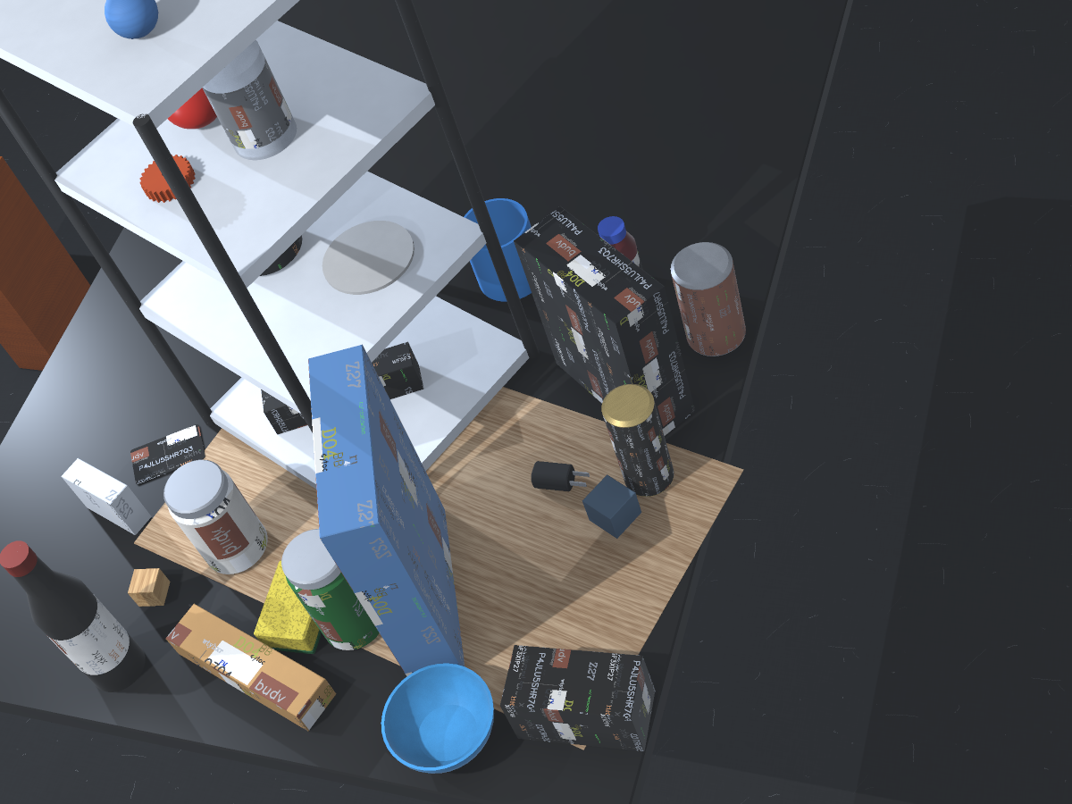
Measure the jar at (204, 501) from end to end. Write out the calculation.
Real size ≈ 13.5 cm
Endpoints: (180, 466), (249, 567)
Size in the image = √((249 - 180)² + (567 - 466)²) = 122 px
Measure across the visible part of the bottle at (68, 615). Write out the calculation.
Real size ≈ 5.9 cm
Endpoints: (46, 635), (92, 594)
Size in the image = √((92 - 46)² + (635 - 594)²) = 62 px
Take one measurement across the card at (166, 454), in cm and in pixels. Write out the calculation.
Real size ≈ 8.4 cm
Endpoints: (133, 467), (201, 441)
Size in the image = √((201 - 133)² + (467 - 441)²) = 73 px
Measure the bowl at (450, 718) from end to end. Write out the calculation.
Real size ≈ 10.8 cm
Endpoints: (381, 718), (493, 718)
Size in the image = 493 - 381 = 112 px
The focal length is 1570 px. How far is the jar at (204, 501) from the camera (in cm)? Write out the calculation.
Depth = focal length · real size / size in the image = 1570 · 13.5 / 122 = 173.7 cm
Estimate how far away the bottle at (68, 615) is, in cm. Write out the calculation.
Depth = focal length · real size / size in the image = 1570 · 5.9 / 62 = 149.4 cm
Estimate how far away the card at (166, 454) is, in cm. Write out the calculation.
Depth = focal length · real size / size in the image = 1570 · 8.4 / 73 = 180.7 cm
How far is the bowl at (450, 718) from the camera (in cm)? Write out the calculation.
Depth = focal length · real size / size in the image = 1570 · 10.8 / 112 = 151.4 cm
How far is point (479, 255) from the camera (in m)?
1.80
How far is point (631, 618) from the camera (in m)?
1.56
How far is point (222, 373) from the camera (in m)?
1.89
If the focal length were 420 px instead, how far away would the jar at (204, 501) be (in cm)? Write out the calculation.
Depth = focal length · real size / size in the image = 420 · 13.5 / 122 = 46.5 cm
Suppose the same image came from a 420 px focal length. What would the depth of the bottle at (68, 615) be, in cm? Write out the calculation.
Depth = focal length · real size / size in the image = 420 · 5.9 / 62 = 40.0 cm
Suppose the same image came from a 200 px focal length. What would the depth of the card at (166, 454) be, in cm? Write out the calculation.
Depth = focal length · real size / size in the image = 200 · 8.4 / 73 = 23.0 cm
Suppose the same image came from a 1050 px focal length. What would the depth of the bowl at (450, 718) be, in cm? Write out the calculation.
Depth = focal length · real size / size in the image = 1050 · 10.8 / 112 = 101.2 cm
